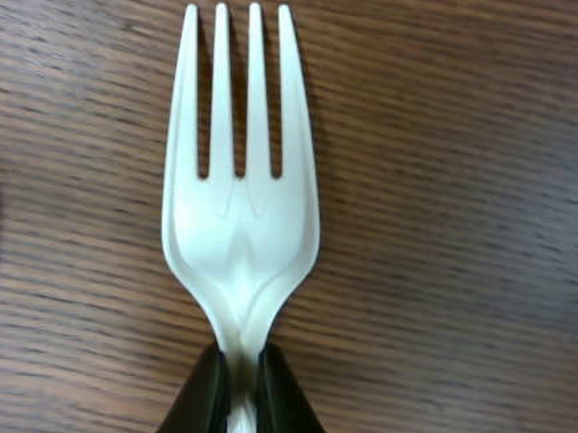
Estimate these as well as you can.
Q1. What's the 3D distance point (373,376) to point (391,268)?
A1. about 2.7 cm

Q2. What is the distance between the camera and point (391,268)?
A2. about 9.6 cm

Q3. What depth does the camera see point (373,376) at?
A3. about 10.3 cm

